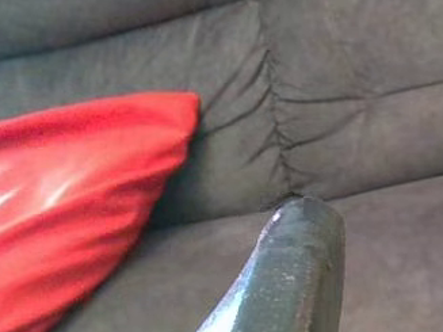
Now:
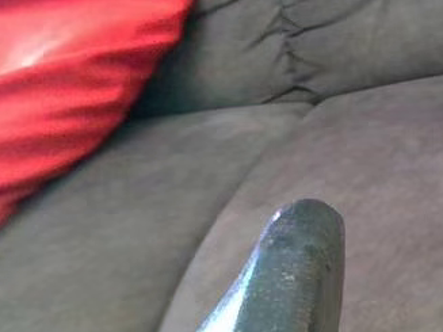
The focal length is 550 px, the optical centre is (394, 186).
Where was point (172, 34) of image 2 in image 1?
[180, 157]
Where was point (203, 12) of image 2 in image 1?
[206, 134]
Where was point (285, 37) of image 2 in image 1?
[279, 150]
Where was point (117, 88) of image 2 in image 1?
[132, 212]
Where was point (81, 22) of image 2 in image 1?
[99, 155]
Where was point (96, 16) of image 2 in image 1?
[112, 148]
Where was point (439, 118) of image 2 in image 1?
[418, 233]
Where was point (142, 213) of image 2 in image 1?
out of view
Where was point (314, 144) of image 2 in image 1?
hidden
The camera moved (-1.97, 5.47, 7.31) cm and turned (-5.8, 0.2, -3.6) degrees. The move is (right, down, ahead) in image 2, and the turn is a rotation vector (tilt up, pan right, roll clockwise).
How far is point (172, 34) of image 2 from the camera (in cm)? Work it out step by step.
In image 1: (180, 157)
Lens distortion: small
With the camera's turn undone = (180, 157) rotated by (5.8, -0.2, 3.6) degrees = (179, 87)
Shift in y = 87 − 34 = 53 px
Pixels from centre = 87 − 186 = -99 px
Depth = (focal length × move down − pixels from centre × move ahead) ÷ shift = (550 × 5.47 − (-99) × 7.31) ÷ 53 = (3008.5 − (-723.69)) ÷ 53 = 3732.19 ÷ 53 = 70.4 cm
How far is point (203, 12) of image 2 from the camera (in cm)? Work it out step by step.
In image 1: (206, 134)
Lens distortion: small
With the camera's turn undone = (206, 134) rotated by (5.8, -0.2, 3.6) degrees = (206, 65)
Shift in y = 65 − 12 = 53 px
Pixels from centre = 65 − 186 = -121 px
Depth = (focal length × move down − pixels from centre × move ahead) ÷ shift = (550 × 5.47 − (-121) × 7.31) ÷ 53 = (3008.5 − (-884.51)) ÷ 53 = 3893.01 ÷ 53 = 73.5 cm
